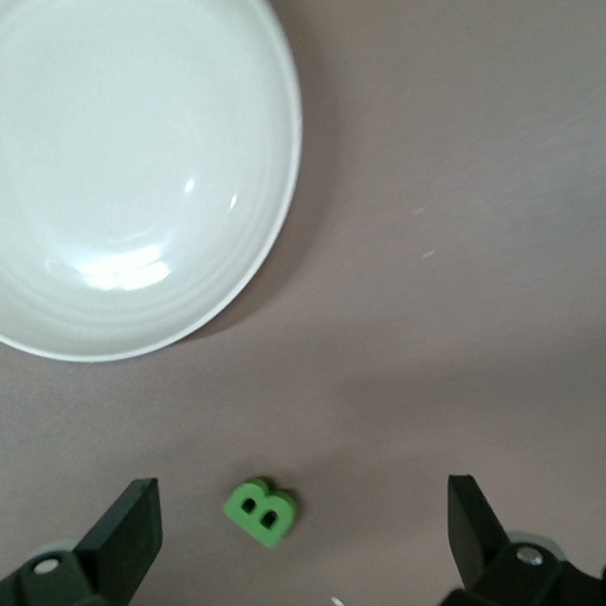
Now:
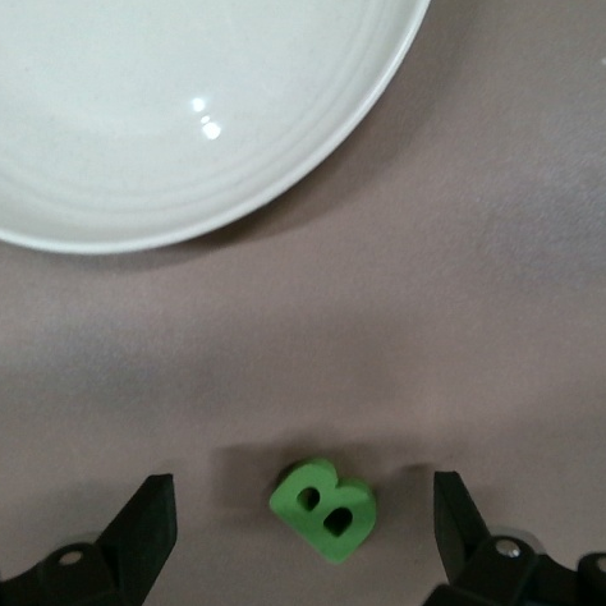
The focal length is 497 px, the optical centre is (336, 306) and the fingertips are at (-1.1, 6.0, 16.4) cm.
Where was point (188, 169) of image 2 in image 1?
[155, 294]
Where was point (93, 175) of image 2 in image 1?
[93, 301]
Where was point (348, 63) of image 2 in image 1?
[251, 225]
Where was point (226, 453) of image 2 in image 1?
[194, 479]
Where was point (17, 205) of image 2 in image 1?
[45, 328]
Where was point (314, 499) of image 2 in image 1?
[252, 506]
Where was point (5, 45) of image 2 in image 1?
[29, 217]
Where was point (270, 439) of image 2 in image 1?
[222, 468]
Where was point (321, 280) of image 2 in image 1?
[247, 362]
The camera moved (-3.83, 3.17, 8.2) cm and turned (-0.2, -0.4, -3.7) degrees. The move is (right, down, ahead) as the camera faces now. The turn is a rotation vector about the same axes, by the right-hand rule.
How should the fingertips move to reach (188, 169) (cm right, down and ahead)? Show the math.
Same point in image 1: (155, 294)
Lens distortion: small
Without the rotation = (155, 294) rotated by (0.2, 0.4, 3.7) degrees = (160, 281)
Shift in y = 281 - 169 = 112 px
Pixels from centre = 281 - 306 = -25 px
Depth = (focal length × move down - pixels from centre × move ahead) / shift = (497 × 3.17 - (-25) × 8.2) / 112 = (1575.49 - (-205)) / 112 = 1780.49 / 112 = 15.9 cm
Right of the camera = (x - centre x) × depth / focal length = (188 - 336) × 15.9 / 497 = -4.7 cm
Down from the camera = (y - centre y) × depth / focal length = (169 - 306) × 15.9 / 497 = -4.4 cm
Offset = (right, down, depth) - fingertips = (-4.7, -4.4, 15.9) - (-1.1, 6.0, 16.4) = (-3.6, -10.4, -0.5) cm
Between the fingers? no
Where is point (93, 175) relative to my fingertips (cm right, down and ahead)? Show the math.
Same point in image 1: (93, 301)
Lens distortion: small
Without the rotation = (93, 301) rotated by (0.2, 0.4, 3.7) degrees = (98, 284)
Shift in y = 284 - 175 = 109 px
Pixels from centre = 284 - 306 = -22 px
Depth = (focal length × move down - pixels from centre × move ahead) / shift = (497 × 3.17 - (-22) × 8.2) / 109 = (1575.49 - (-180.4)) / 109 = 1755.89 / 109 = 16.1 cm
Right of the camera = (x - centre x) × depth / focal length = (93 - 336) × 16.1 / 497 = -7.9 cm
Down from the camera = (y - centre y) × depth / focal length = (175 - 306) × 16.1 / 497 = -4.2 cm
Offset = (right, down, depth) - fingertips = (-7.9, -4.2, 16.1) - (-1.1, 6.0, 16.4) = (-6.8, -10.2, -0.3) cm
Between the fingers? no
